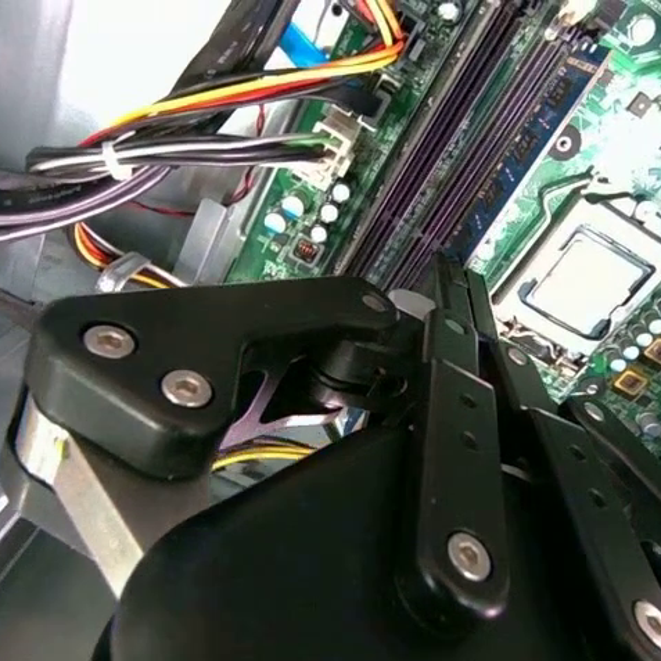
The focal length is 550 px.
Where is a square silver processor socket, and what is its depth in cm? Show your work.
Pixel: (595, 263)
Edges: (535, 332), (633, 218)
Size in the image = sqrt((633 - 535)^2 + (332 - 218)^2) = 150 px
Real size ≈ 5.5 cm
Depth = focal length * real size / size in the image = 550 * 5.5 / 150 = 20.2 cm
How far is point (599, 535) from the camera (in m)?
0.078
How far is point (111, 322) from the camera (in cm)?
7.8
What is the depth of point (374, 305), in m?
0.118
